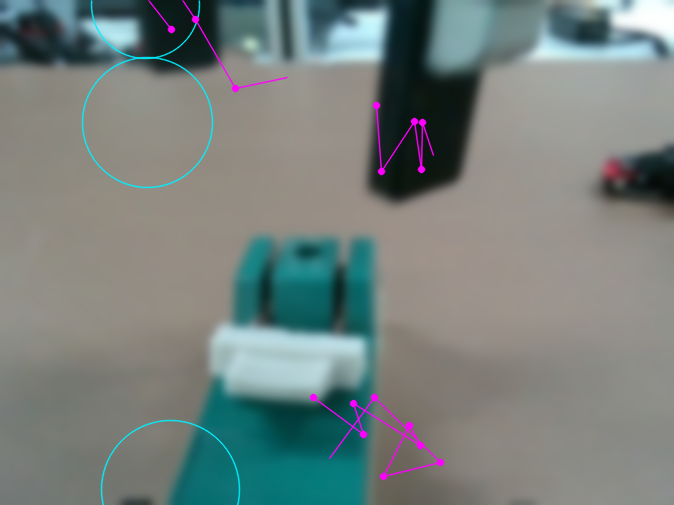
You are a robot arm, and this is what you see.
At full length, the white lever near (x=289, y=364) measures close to 38 mm.
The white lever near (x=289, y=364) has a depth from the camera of 142 mm.
